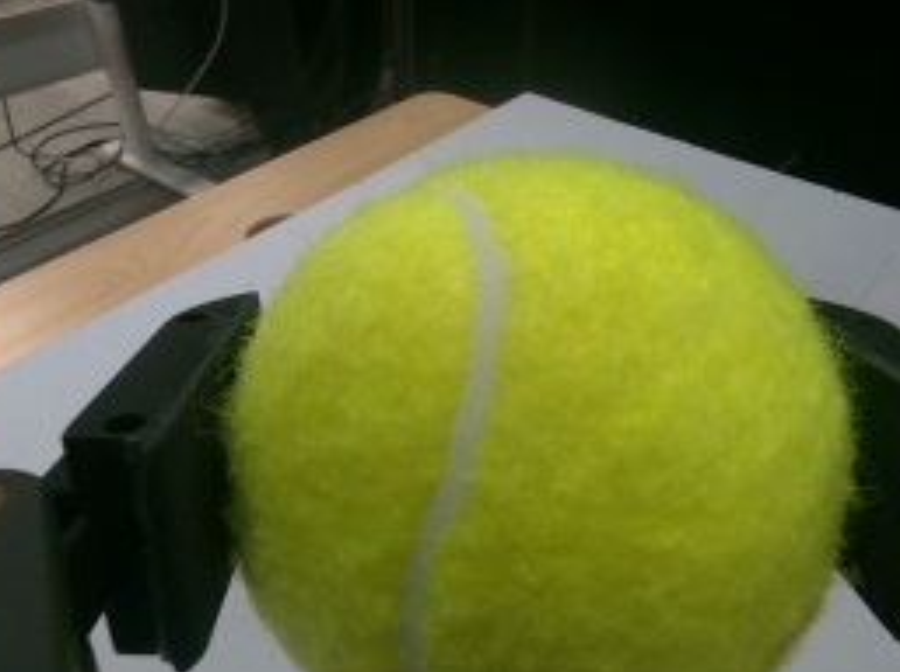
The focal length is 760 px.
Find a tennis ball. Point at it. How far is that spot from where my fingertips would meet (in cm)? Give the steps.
Where the fingertips would meet: pixel (502, 379), depth ≈ 10.8 cm
Tennis ball: pixel (537, 414), depth ≈ 6.8 cm
Forward = object depth - fingertip depth = 6.8 - 10.8 = -4.0 cm
Right of the fingertips ≈ 0.1 cm
Down from the fingertips ≈ 0.5 cm
Straight-line distance = √(forward² + right² + down²) = √((-4.0)² + 0.1² + 0.5²) = 4.0 cm
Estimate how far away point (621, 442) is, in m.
0.067
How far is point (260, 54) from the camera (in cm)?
172.1
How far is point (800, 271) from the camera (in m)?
0.434
